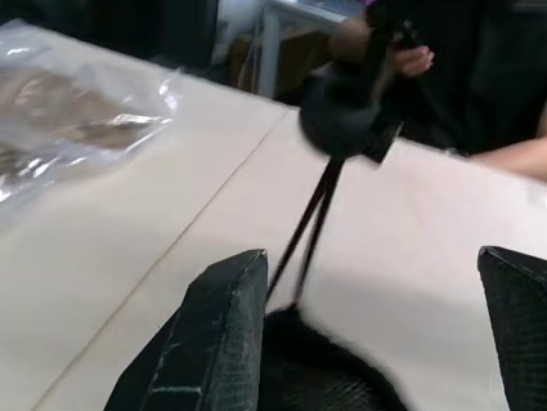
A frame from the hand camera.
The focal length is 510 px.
quick q: the surface at column 22, row 195 under 20 centimetres from the cam? Answer yes or no.
No.
What's the distance from my viewpoint to the surface at column 32, row 367?
I'd say 29.0 centimetres.
Depth-wise, which is further back, the surface at column 153, row 372 or the surface at column 5, row 268?
The surface at column 5, row 268, I'd say.
The surface at column 41, row 196 and the surface at column 153, row 372: distance?
Just about 39.9 centimetres.
distance the surface at column 32, row 367 and the surface at column 5, row 268
Roughly 9.0 centimetres in a straight line.
Can you measure the surface at column 427, row 229 to the surface at column 52, row 143?
Approximately 34.0 centimetres.
Depth of the surface at column 52, row 143 from the viewer?
Somewhere near 43.9 centimetres.
